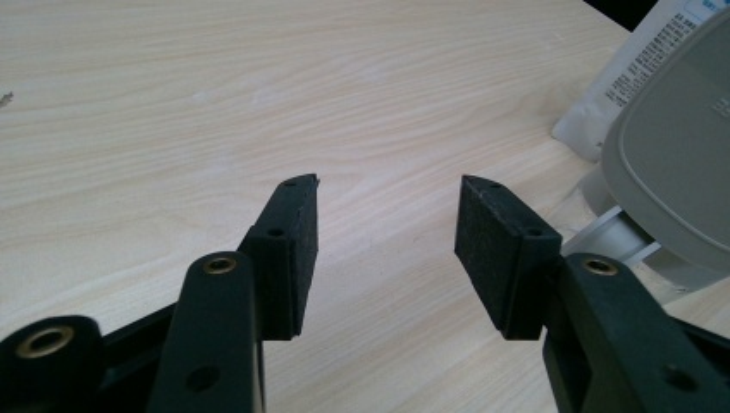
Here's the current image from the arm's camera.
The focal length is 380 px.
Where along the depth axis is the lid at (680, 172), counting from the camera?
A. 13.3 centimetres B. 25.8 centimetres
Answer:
A
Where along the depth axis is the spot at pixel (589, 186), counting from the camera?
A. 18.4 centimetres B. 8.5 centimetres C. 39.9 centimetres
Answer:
A
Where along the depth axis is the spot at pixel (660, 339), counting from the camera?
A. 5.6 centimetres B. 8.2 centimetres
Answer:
A
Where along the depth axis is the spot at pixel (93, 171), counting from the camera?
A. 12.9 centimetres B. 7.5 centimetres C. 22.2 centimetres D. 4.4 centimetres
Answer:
C
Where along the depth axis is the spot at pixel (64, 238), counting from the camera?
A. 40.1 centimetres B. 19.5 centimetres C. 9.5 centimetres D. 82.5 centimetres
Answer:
B
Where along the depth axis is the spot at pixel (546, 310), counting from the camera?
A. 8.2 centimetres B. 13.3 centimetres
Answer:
A
